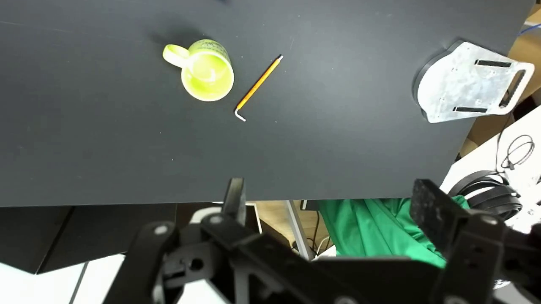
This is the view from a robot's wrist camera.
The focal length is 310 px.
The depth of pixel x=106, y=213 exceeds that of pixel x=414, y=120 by 40.6 centimetres.
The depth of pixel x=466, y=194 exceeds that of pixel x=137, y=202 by 19.1 centimetres.
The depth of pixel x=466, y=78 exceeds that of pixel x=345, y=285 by 64.4 centimetres.
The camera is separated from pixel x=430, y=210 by 14.2 centimetres.
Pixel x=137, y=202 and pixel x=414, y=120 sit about 71.5 centimetres from each other.
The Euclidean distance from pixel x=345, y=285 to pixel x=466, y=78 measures 80.2 centimetres.
